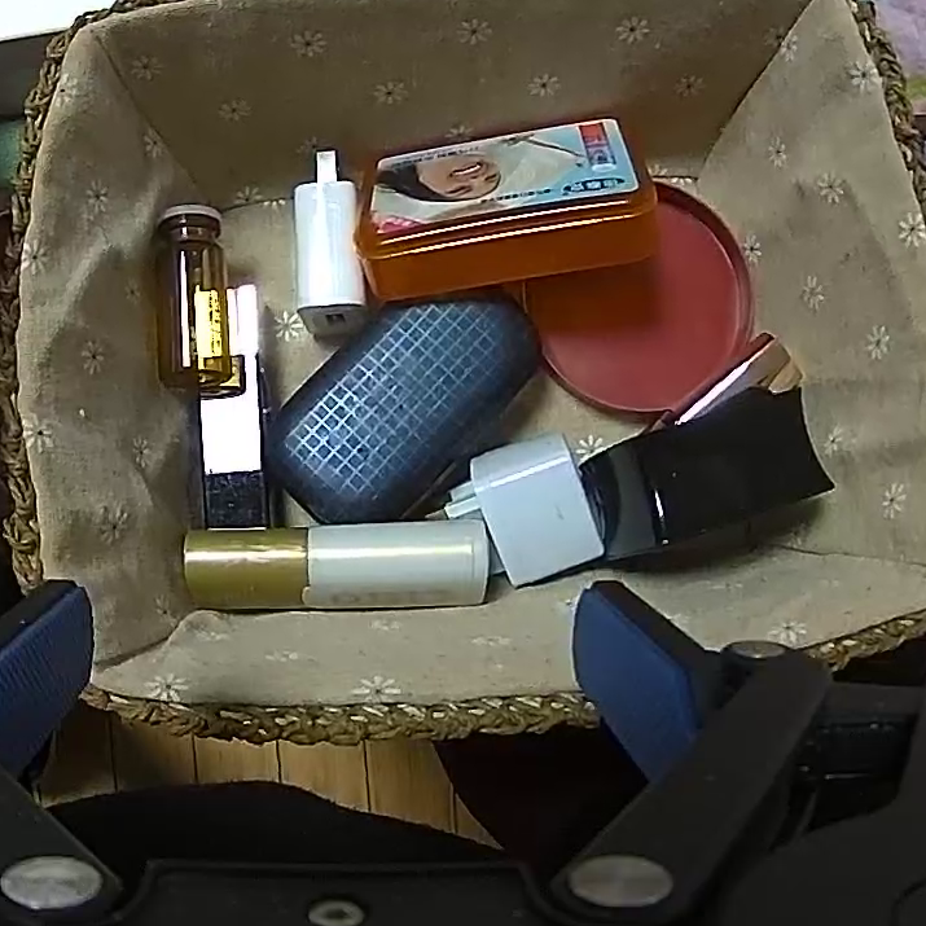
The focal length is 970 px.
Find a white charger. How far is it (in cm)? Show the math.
Pixel: (531, 505)
Edge pixels: (498, 449), (546, 580)
Size in pixels = sqrt((546 - 498)^2 + (580 - 449)^2) = 140 px
Real size: about 4.0 cm
Distance from the camera = focal length * real size / size in pixels = 970 * 4.0 / 140 = 27.7 cm
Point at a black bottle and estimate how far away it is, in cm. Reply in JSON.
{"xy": [706, 473], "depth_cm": 23.6}
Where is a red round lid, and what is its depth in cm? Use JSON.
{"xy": [667, 319], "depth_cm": 29.6}
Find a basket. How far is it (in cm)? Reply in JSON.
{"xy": [468, 45], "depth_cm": 26.0}
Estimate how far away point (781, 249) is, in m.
0.28
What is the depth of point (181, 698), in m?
0.21
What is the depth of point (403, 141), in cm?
29.7
